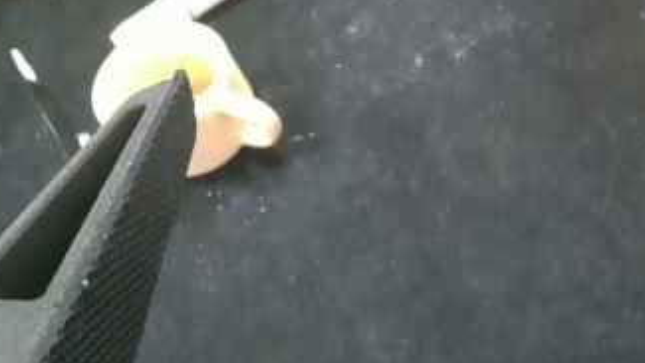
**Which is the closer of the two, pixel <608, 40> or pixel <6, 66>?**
pixel <608, 40>

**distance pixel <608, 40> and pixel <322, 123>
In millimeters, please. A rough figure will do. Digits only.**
122

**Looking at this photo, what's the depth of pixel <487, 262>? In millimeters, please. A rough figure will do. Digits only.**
227

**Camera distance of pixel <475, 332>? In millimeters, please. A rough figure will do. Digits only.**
218

